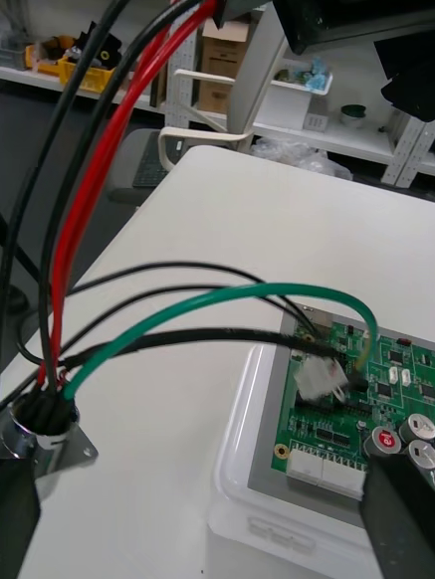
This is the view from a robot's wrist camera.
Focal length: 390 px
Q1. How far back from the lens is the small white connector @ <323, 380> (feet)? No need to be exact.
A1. 1 ft

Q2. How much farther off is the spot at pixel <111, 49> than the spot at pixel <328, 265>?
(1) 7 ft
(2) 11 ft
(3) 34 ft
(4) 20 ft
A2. 1

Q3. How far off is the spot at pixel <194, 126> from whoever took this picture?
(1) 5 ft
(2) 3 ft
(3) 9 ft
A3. 3

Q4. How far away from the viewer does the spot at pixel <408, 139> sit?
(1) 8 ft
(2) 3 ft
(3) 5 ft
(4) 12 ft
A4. 1

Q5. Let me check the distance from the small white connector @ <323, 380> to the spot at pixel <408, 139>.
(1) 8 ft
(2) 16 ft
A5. 1

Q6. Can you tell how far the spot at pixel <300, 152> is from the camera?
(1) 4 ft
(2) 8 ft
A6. 2

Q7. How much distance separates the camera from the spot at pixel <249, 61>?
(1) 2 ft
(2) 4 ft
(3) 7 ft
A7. 2

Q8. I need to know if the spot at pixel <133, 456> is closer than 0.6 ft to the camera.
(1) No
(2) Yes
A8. 1

